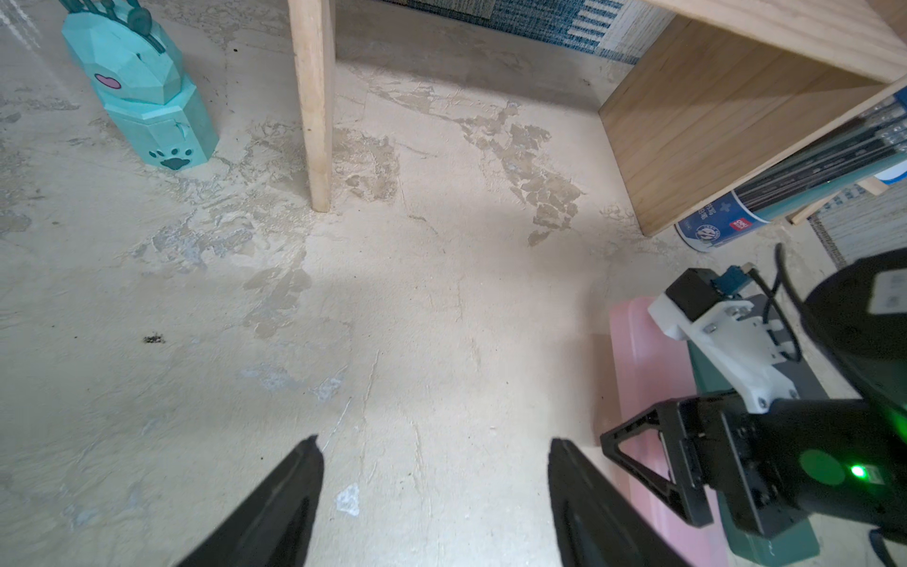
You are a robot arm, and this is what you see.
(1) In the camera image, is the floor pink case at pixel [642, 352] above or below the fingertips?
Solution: Above.
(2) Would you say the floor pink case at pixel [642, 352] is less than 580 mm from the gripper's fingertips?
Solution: Yep.
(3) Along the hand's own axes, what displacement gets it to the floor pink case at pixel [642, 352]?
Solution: Right by 174 mm, then down by 89 mm, then forward by 151 mm.
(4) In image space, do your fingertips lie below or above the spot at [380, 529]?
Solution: Above.
